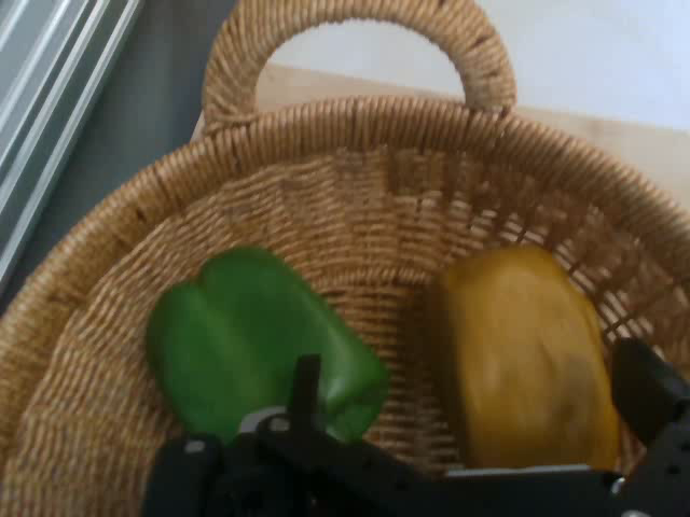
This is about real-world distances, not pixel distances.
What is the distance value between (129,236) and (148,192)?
1.8 centimetres

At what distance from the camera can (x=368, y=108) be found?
0.747ft

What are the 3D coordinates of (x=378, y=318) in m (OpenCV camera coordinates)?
(0.014, 0.025, 0.270)

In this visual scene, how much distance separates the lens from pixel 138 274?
0.242 m

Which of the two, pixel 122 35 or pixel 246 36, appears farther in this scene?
pixel 122 35

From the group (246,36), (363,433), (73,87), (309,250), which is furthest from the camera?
(73,87)

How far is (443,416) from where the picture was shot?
25.8cm

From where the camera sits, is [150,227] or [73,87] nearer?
[150,227]

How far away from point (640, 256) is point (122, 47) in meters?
0.406

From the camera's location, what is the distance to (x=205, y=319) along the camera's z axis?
213 mm

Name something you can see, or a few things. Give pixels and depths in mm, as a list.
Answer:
- green pepper (253, 334): 210 mm
- yellow pepper (522, 355): 205 mm

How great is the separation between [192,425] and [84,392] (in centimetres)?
5.7

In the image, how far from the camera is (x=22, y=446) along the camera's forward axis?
221 mm

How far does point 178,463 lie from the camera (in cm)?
11.6

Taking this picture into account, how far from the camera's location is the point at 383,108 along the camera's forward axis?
227 mm

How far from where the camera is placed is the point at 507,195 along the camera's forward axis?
0.244m

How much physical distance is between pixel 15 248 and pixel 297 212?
0.808 feet

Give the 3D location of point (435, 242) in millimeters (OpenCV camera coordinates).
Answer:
(36, -6, 266)
